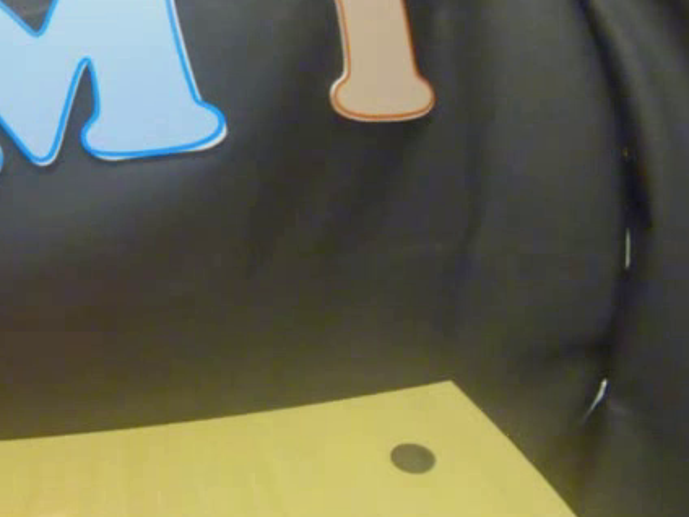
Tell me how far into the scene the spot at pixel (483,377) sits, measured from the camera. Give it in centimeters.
79.8
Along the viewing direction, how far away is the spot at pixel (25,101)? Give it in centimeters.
51.1
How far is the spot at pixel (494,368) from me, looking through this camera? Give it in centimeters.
79.4
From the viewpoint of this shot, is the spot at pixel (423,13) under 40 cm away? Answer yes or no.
No
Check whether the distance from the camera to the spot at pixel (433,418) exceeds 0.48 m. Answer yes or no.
Yes
